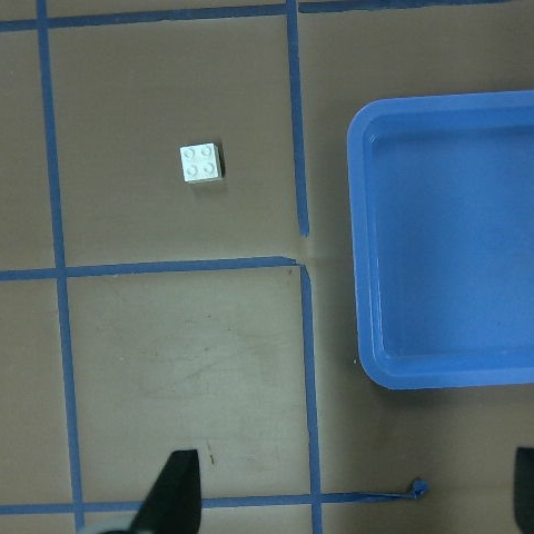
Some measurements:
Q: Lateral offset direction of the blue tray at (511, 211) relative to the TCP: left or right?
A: Right
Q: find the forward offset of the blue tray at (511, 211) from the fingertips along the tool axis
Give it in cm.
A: 34.8cm
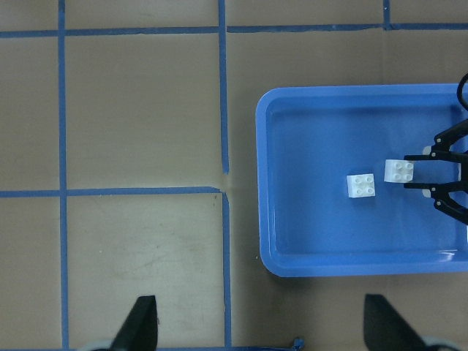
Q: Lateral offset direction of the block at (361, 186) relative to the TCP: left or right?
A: Right
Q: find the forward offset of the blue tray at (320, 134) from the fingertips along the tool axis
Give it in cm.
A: 35.2cm
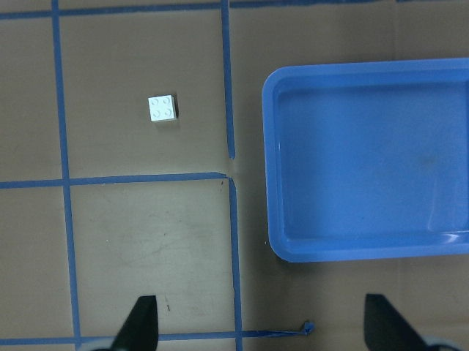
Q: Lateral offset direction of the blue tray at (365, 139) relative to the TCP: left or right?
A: Right
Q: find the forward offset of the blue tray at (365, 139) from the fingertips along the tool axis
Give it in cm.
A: 33.5cm
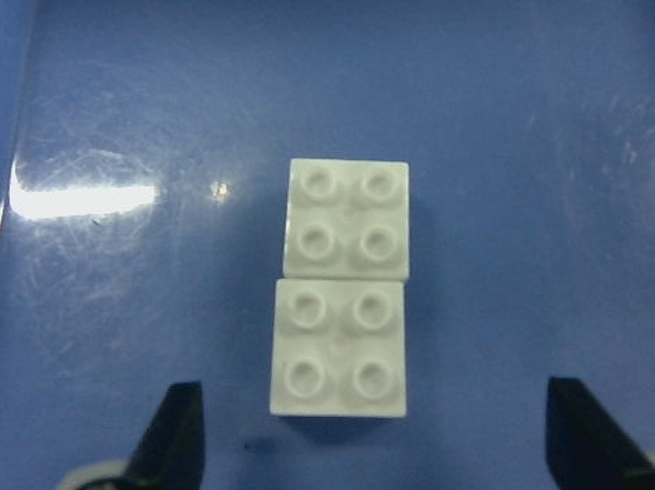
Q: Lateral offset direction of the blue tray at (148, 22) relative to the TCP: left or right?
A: Left
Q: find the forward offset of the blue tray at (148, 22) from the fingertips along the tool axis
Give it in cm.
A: 6.5cm
